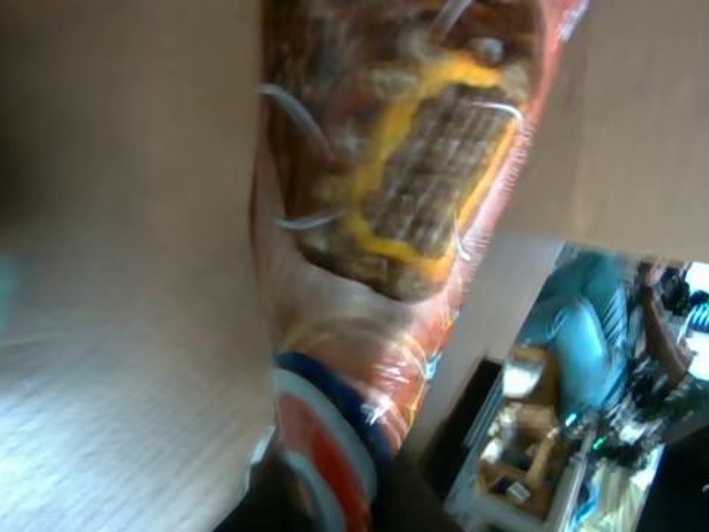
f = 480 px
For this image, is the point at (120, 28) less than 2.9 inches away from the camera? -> no
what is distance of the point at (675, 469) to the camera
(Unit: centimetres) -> 22.4 centimetres
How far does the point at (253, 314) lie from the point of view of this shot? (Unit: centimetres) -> 19.4 centimetres
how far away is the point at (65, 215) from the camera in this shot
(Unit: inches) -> 4.9 inches
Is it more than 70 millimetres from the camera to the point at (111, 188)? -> yes
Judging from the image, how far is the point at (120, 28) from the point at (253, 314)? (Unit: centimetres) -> 11.0 centimetres
